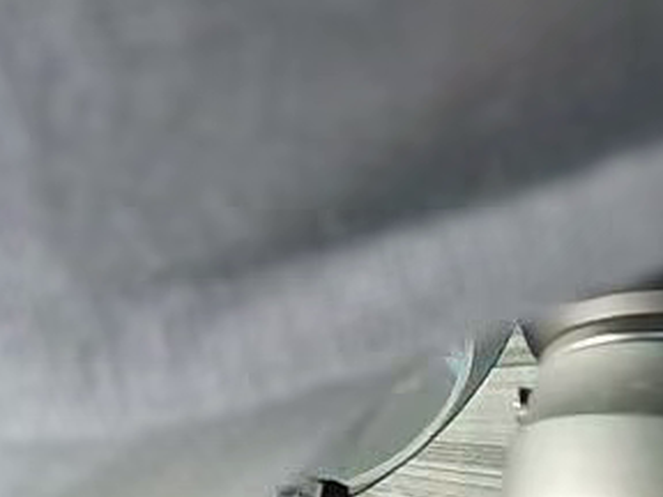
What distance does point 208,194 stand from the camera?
0.080 metres

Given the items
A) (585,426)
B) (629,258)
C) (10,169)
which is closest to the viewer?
(10,169)

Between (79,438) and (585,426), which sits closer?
(79,438)

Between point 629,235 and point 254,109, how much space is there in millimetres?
47

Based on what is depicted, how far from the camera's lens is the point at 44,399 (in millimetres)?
84

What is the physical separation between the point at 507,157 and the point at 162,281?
0.041 meters

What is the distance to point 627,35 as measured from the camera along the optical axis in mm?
86

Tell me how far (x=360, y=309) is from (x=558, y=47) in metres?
0.035

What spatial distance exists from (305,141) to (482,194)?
22 mm

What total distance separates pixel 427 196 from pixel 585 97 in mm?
19

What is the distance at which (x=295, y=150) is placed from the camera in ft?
0.265

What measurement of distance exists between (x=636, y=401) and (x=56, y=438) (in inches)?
5.59

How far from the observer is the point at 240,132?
78 mm

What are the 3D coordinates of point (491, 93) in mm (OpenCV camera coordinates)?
(16, -17, 85)

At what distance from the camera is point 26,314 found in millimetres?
80

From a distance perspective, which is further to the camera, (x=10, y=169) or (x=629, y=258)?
(x=629, y=258)

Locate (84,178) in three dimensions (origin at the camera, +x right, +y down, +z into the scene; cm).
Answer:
(-2.6, -0.8, 7.5)

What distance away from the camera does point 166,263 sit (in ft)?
0.271

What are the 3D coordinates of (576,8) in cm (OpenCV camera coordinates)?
(2.4, -2.5, 8.3)

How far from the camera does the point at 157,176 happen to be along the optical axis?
7.7 cm

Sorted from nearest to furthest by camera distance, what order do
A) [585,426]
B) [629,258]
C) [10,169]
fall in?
[10,169] → [629,258] → [585,426]

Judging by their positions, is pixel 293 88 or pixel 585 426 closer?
pixel 293 88

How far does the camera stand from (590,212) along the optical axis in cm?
9.3
